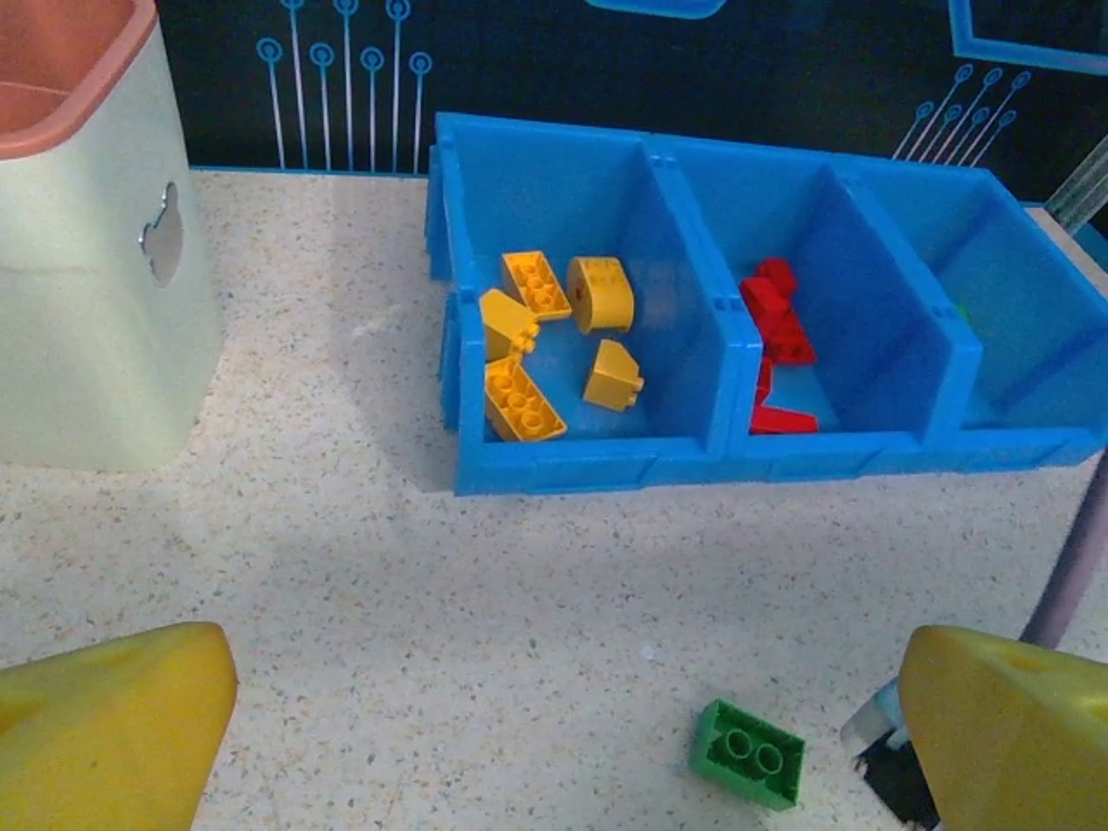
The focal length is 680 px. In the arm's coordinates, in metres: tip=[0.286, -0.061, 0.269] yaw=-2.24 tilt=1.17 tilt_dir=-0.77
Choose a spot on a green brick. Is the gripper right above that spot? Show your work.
Green brick: pixel (740, 752)
Where the gripper would land: below the image
Offset right in the image ≈ 0.144 m
Offset up in the image ≈ 0.049 m
Image right, in the arm's axes = (cos(yaw), sin(yaw)) = (cos(-2.24), sin(-2.24)) = (-0.620, -0.784)
Image up, in the arm's axes = (-sin(yaw), cos(yaw)) = (0.784, -0.620)
Move = offset right × image right + offset up × image up = 0.144 × (-0.620, -0.784) + 0.049 × (0.784, -0.620) = (-0.051, -0.143) m
Goal = tip + move = (0.286, -0.061) + (-0.051, -0.143) = (0.235, -0.204) m
Length of the move = √((-0.051)² + (-0.143)²) = 0.152 m
Lined up (within 0.02 m)? 0.152 ≥ 0.02, so no
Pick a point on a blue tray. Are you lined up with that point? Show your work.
Blue tray: pixel (956, 329)
Where the gripper would land: below the image
Offset right in the image ≈ 0.273 m
Offset up in the image ≈ 0.269 m
Image right, in the arm's axes = (cos(yaw), sin(yaw)) = (cos(-2.24), sin(-2.24)) = (-0.620, -0.784)
Image up, in the arm's axes = (-sin(yaw), cos(yaw)) = (0.784, -0.620)
Move = offset right × image right + offset up × image up = 0.273 × (-0.620, -0.784) + 0.269 × (0.784, -0.620) = (0.042, -0.381) m
Goal = tip + move = (0.286, -0.061) + (0.042, -0.381) = (0.328, -0.442) m
Length of the move = √(0.042² + (-0.381)²) = 0.383 m
Lined up (within 0.02 m)? 0.383 ≥ 0.02, so no
